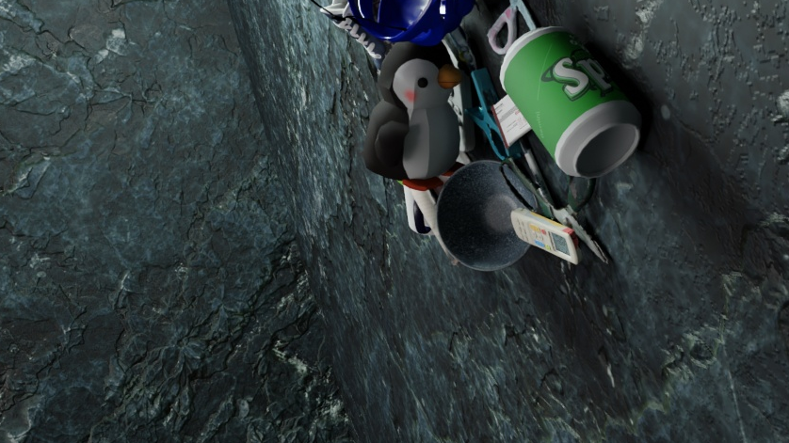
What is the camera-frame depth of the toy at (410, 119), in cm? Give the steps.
Opposite edges: (410, 43), (410, 180)
Actual size parallel to the image plane ≈ 17.7 cm
Size in pixels = 180 - 43 = 137 px
Focal length ≈ 860 px
Depth = focal length * actual size / size in pixels = 860 * 17.7 / 137 = 111.1 cm
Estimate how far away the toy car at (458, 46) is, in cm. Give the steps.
Opposite edges: (451, 31), (472, 71)
Actual size parallel to the image plane ≈ 5.8 cm
Size in pixels = sqrt((472 - 451)^2 + (71 - 31)^2) = 45 px
Depth = focal length * actual size / size in pixels = 860 * 5.8 / 45 = 110.8 cm
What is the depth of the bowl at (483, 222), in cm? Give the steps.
Opposite edges: (482, 160), (482, 271)
Actual size parallel to the image plane ≈ 14.0 cm
Size in pixels = 271 - 160 = 111 px
Depth = focal length * actual size / size in pixels = 860 * 14.0 / 111 = 108.5 cm
